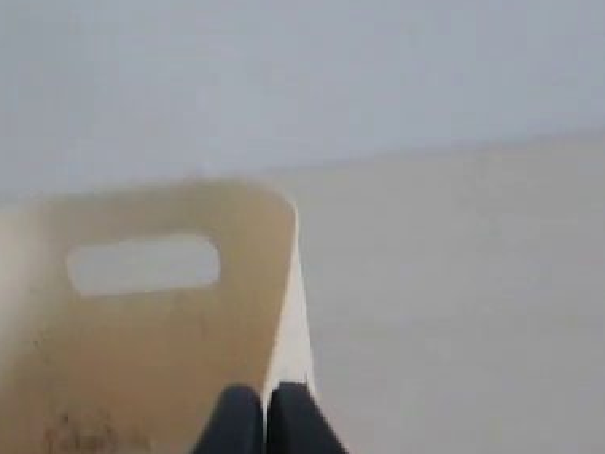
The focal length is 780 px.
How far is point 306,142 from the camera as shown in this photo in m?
0.685

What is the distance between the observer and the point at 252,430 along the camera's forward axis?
0.323 ft

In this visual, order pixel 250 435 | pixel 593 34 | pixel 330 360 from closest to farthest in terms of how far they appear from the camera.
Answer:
pixel 250 435 < pixel 330 360 < pixel 593 34

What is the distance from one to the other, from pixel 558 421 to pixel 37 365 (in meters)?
0.262

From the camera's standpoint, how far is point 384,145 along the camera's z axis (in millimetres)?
678

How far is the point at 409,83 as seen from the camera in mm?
646

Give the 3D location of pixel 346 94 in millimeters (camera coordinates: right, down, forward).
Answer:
(36, -110, 657)

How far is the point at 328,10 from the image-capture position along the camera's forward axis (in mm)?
623

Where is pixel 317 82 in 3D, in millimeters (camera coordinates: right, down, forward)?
(12, -121, 654)

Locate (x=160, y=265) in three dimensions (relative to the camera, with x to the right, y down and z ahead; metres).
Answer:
(-0.111, 0.030, 0.608)

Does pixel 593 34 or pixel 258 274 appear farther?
pixel 593 34

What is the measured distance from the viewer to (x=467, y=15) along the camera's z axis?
0.612 metres

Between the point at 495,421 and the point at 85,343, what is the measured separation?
0.695 ft

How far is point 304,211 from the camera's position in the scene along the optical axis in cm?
64.9

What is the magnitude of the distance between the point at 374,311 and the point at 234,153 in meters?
0.251

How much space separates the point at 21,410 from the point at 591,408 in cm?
28.7

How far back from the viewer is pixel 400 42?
0.629m

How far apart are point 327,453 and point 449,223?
506mm

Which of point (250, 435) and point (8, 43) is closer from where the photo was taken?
point (250, 435)

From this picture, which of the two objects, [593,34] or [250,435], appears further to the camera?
[593,34]

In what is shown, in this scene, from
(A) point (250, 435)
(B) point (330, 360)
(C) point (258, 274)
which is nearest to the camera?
(A) point (250, 435)

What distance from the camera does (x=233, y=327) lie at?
0.367 meters

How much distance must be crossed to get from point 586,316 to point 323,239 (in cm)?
20.6
